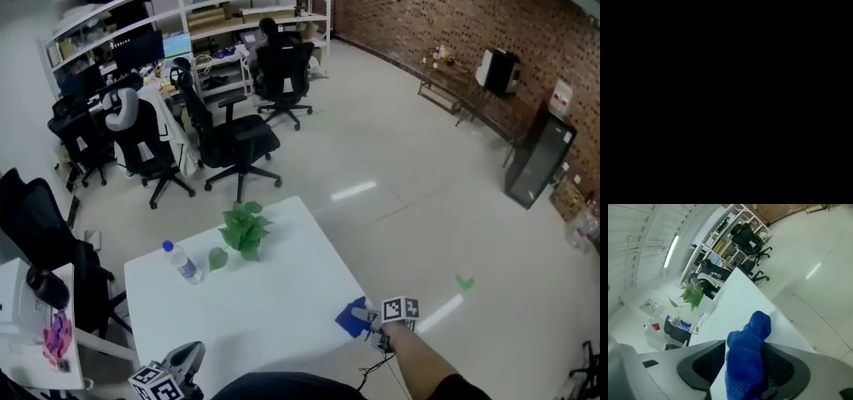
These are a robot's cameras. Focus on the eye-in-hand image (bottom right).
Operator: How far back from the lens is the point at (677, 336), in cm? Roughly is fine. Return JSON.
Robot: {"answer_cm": 146}
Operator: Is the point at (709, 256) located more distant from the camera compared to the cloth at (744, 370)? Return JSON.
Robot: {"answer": true}
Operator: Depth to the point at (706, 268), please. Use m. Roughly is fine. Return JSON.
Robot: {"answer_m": 1.41}
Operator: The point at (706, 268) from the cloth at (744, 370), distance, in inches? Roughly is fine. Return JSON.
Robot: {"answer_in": 61}
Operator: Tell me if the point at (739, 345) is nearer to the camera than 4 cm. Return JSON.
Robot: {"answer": false}
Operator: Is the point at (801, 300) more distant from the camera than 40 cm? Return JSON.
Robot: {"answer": true}
